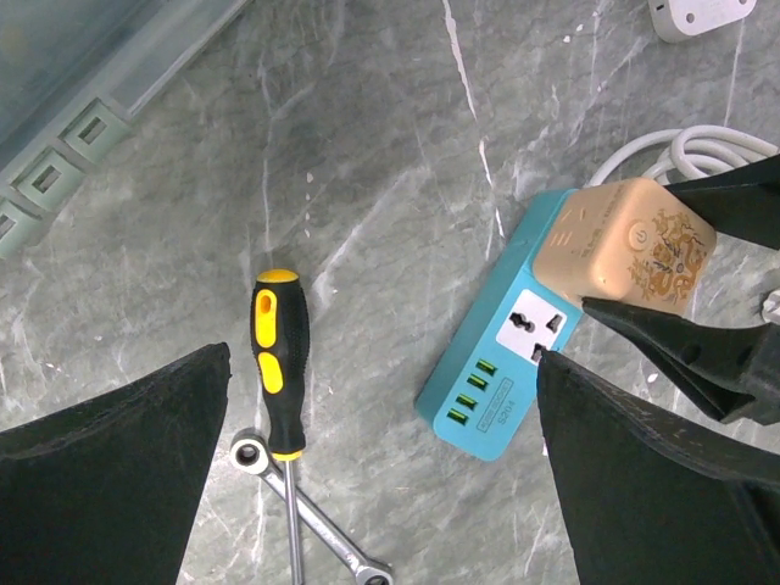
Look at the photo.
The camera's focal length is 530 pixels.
Horizontal move in the image needed to bring the teal power strip to the beige cube plug: right.
In this shot, the vertical image direction of the teal power strip with respect to the beige cube plug is down.
